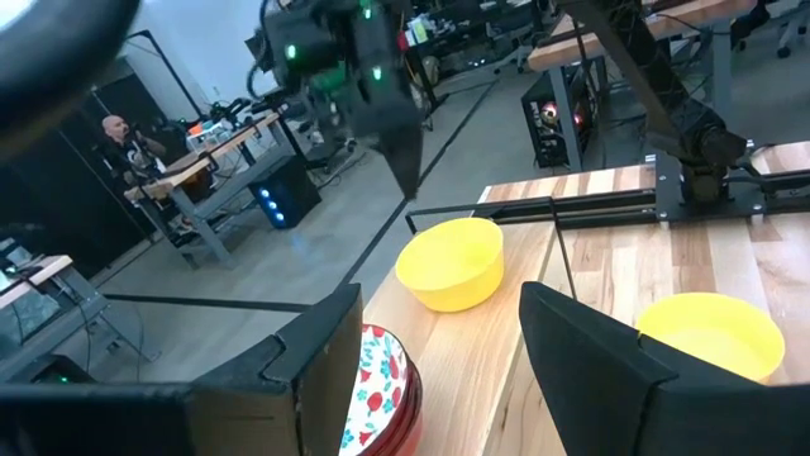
> Looking at the yellow bowl @ (451, 259), how wide is it, in meters? No need to be exact. Tell me briefly.
Just about 0.11 m.
